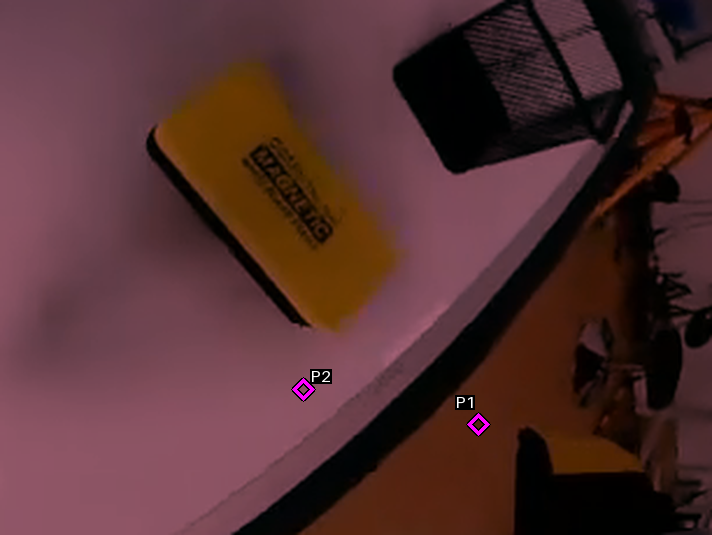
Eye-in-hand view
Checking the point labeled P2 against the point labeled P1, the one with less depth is the point labeled P2.
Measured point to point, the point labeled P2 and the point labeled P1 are 138 cm apart.
